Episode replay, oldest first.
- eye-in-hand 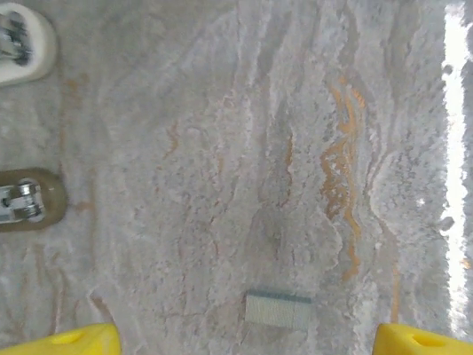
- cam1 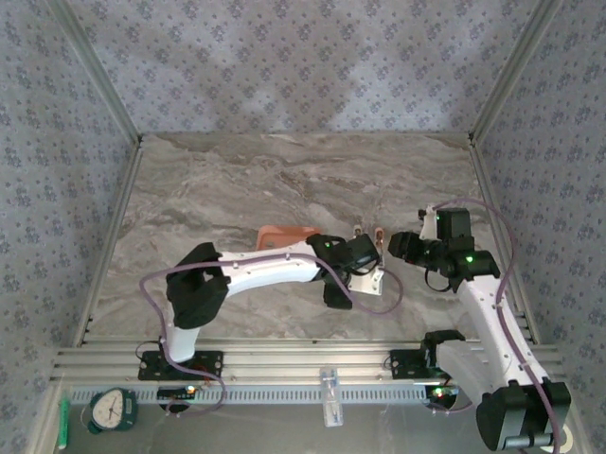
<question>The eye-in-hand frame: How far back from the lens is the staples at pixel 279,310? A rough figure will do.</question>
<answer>144 mm</answer>
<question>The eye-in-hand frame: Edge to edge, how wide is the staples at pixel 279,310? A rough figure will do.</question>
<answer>14 mm</answer>
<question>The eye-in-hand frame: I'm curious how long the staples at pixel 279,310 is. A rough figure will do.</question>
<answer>28 mm</answer>
